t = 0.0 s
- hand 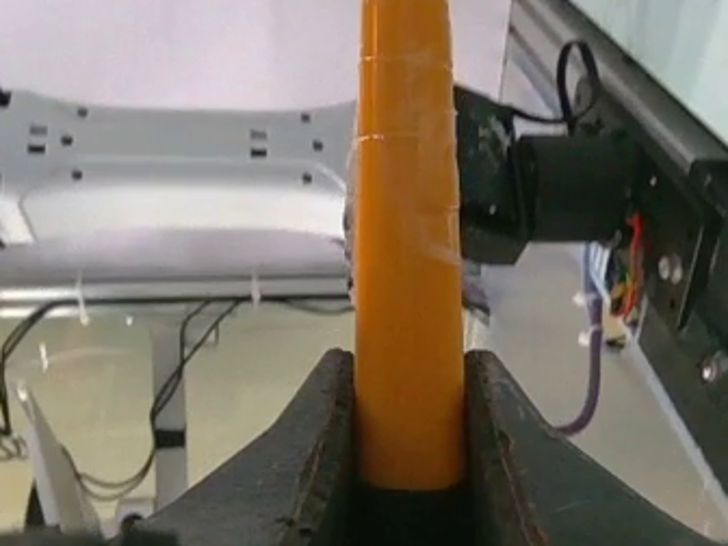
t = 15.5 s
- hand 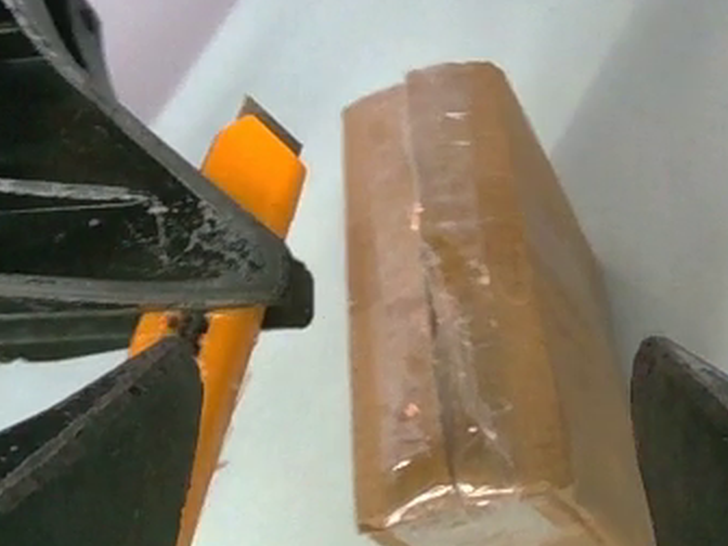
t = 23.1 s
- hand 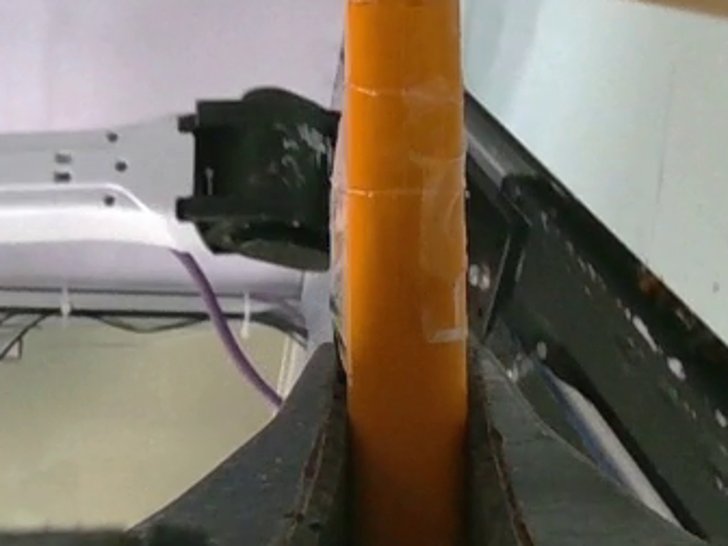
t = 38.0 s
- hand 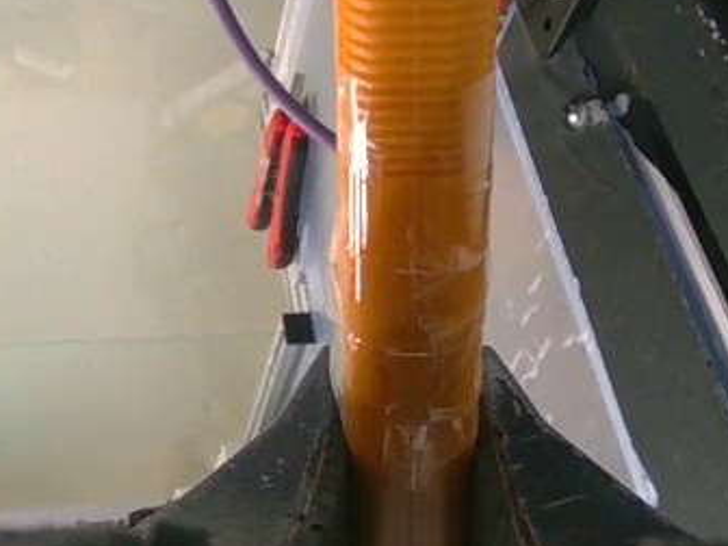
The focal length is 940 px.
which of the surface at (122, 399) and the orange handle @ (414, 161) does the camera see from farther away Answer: The surface at (122, 399).
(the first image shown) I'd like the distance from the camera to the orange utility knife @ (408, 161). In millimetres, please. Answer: 134 millimeters.
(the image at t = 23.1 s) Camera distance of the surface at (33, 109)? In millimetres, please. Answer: 787 millimeters.
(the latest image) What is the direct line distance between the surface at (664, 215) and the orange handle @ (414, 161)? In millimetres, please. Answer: 252 millimeters.
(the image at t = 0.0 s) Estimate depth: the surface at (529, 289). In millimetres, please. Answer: 751 millimeters.
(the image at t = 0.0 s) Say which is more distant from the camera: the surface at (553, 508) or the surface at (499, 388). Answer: The surface at (499, 388).
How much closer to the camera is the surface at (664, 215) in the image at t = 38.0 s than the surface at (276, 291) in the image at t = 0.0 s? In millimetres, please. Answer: 557 millimeters.
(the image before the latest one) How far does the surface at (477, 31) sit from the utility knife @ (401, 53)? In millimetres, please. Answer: 456 millimeters.
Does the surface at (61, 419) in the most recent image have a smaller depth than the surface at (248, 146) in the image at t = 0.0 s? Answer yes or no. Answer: No.
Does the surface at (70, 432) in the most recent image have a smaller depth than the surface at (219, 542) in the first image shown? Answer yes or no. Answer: No.
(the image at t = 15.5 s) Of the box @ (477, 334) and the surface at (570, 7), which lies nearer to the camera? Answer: The box @ (477, 334).
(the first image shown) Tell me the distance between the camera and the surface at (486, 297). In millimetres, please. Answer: 892 millimeters.
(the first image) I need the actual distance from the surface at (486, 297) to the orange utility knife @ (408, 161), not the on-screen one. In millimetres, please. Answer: 767 millimeters.
